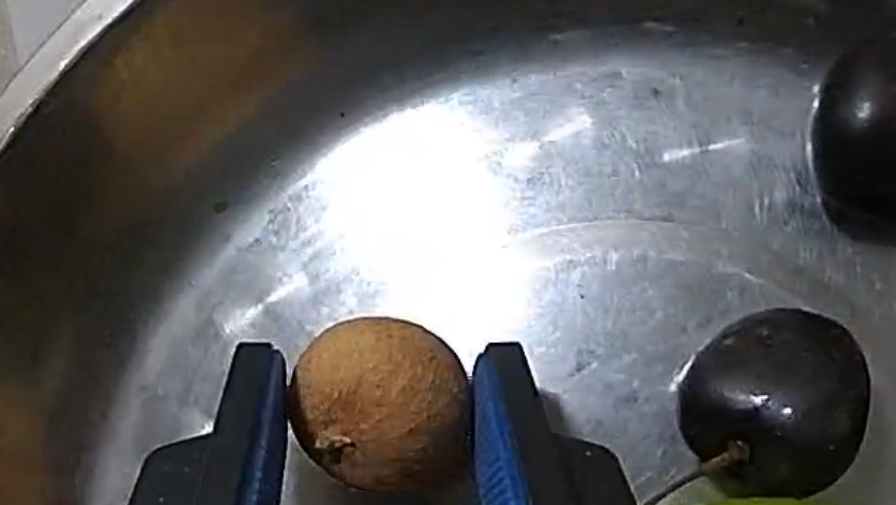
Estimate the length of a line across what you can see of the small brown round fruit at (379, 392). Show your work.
True span: about 2.4 cm
Edge pixels: (379, 316), (379, 492)
Span in the image = 492 - 316 = 176 px
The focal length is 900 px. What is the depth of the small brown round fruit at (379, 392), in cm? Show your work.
Depth = focal length * true span / span in the image = 900 * 2.4 / 176 = 12.3 cm
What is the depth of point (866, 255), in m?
0.13
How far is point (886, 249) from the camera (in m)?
0.12
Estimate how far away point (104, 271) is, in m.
0.15
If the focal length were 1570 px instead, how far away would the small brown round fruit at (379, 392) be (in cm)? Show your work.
Depth = focal length * true span / span in the image = 1570 * 2.4 / 176 = 21.4 cm
